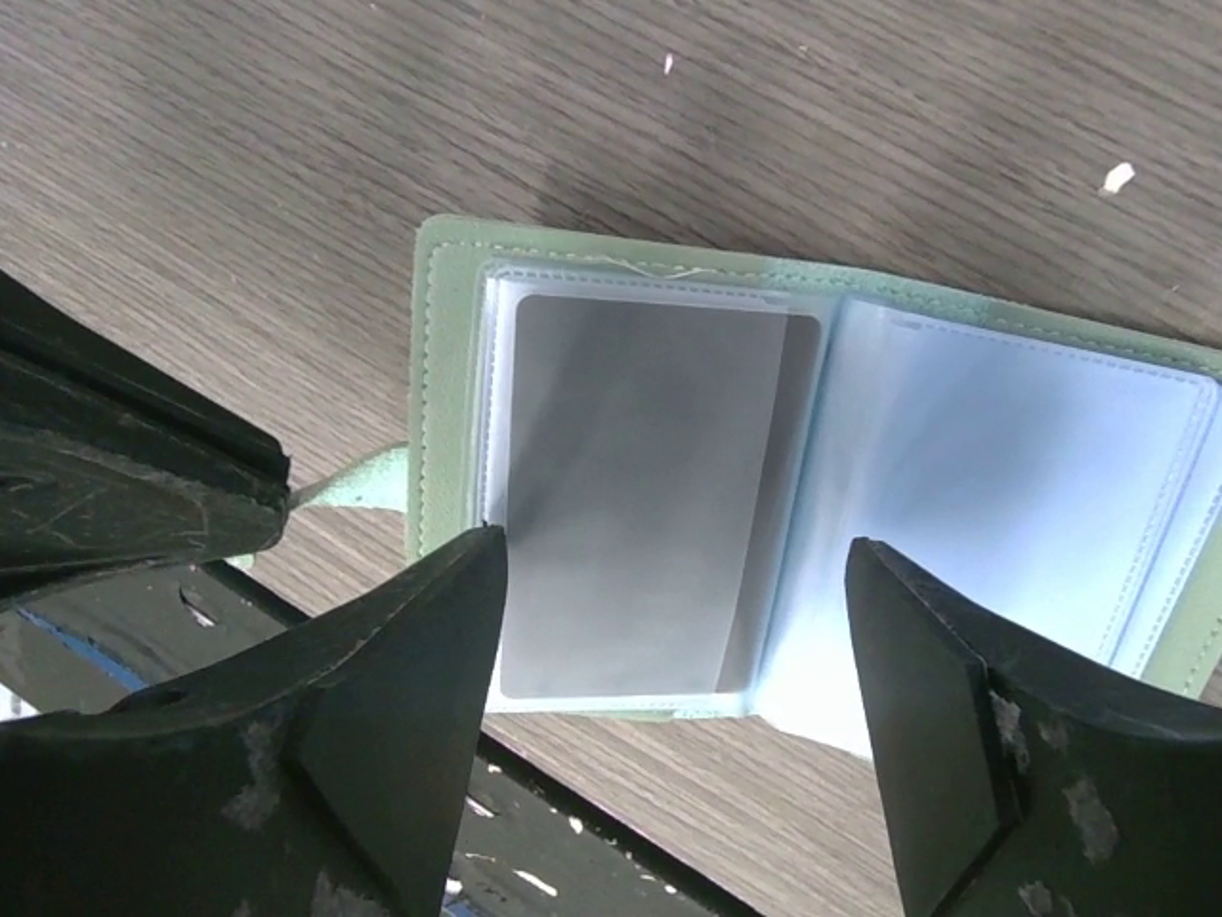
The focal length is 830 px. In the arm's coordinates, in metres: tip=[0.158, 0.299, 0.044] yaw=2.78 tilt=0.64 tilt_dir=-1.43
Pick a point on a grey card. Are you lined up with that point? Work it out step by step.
Grey card: pixel (644, 497)
Where the gripper would land if lowered straight down: (686, 533)
Gap right in the image ≈ -0.007 m
Gap up in the image ≈ 0.008 m
Image right, in the arm's axes = (cos(yaw), sin(yaw)) = (cos(2.78), sin(2.78)) = (-0.935, 0.354)
Image up, in the arm's axes = (-sin(yaw), cos(yaw)) = (-0.354, -0.935)
Move = gap right × image right + gap up × image up = -0.007 × (-0.935, 0.354) + 0.008 × (-0.354, -0.935) = (0.004, -0.010) m
Target = tip + move = (0.158, 0.299) + (0.004, -0.010) = (0.162, 0.289) m
Length of the move = √(0.004² + (-0.010)²) = 0.011 m
Lined up (within 0.02 m)? 0.011 < 0.02, so yes
